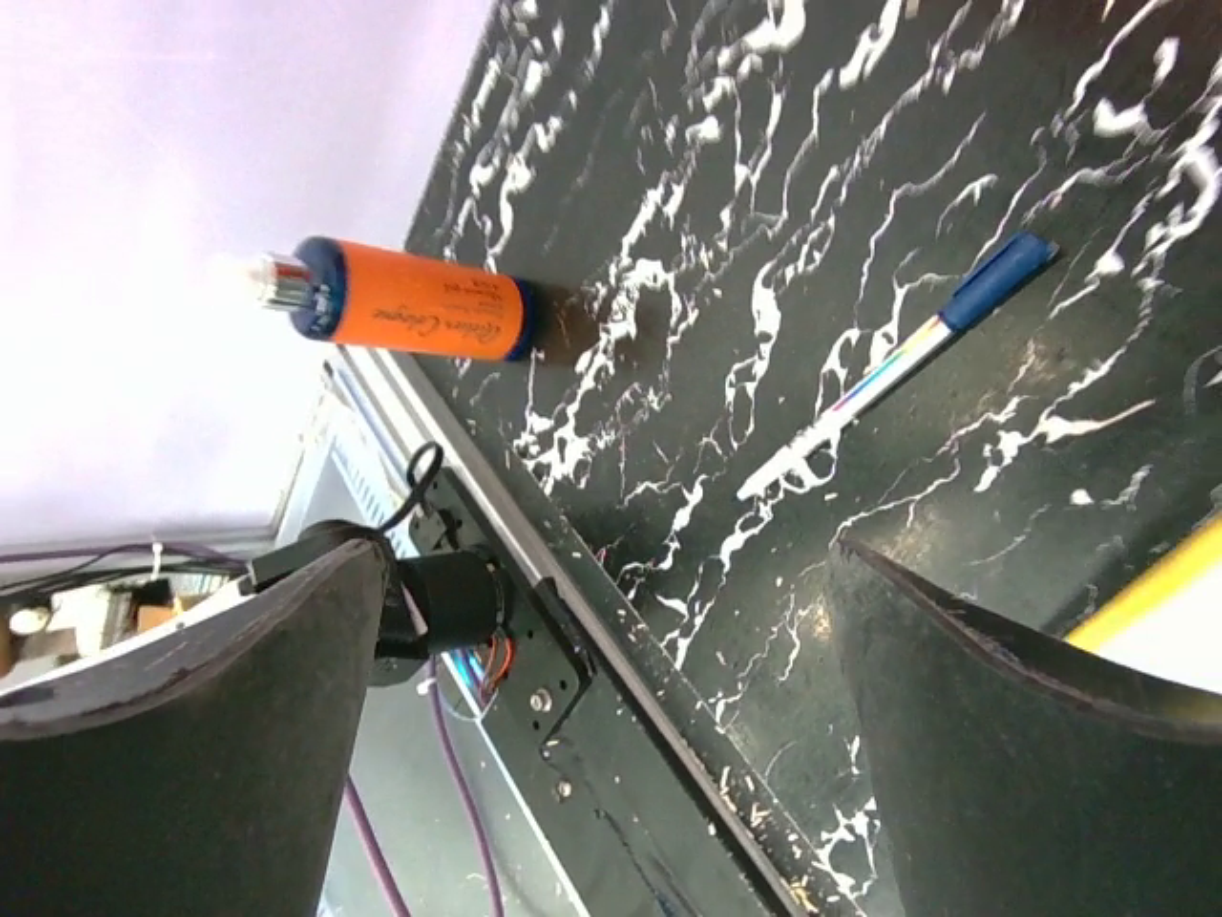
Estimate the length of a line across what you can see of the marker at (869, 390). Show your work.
Real size ≈ 16.6 cm
Opposite edges: (744, 499), (1042, 240)
Size in the image = √((1042 - 744)² + (499 - 240)²) = 395 px
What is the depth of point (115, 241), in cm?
51.3
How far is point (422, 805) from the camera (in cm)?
57.0
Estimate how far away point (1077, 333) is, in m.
0.27
